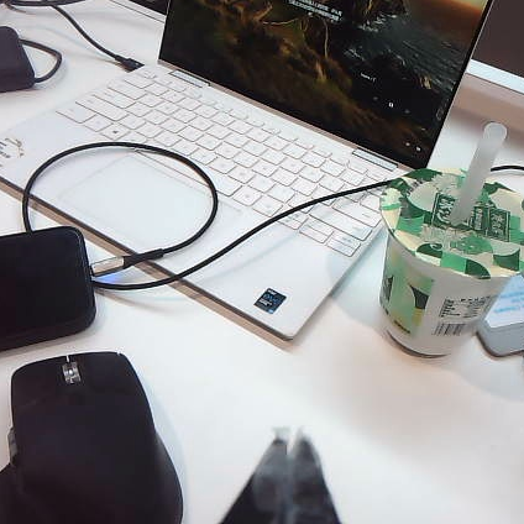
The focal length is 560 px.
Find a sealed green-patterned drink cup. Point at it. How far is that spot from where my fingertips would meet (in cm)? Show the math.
Where the fingertips would meet: pixel (287, 444), depth ≈ 9.6 cm
Sealed green-patterned drink cup: pixel (450, 265), depth ≈ 28.1 cm
Ahead = object depth - fingertip depth = 28.1 - 9.6 = 18.5 cm
Right of the fingertips ≈ 6.4 cm
Down from the fingertips ≈ -1.7 cm
Total distance = √(ahead² + right² + down²) = √(18.5² + 6.4² + (-1.7)²) = 19.6 cm
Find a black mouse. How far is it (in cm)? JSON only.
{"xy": [78, 436], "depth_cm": 24.7}
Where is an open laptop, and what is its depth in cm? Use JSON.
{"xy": [221, 140], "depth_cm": 48.3}
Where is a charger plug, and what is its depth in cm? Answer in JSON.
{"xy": [110, 265], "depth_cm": 35.9}
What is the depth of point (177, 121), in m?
0.494
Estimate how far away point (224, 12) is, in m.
0.530
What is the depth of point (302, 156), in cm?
48.1
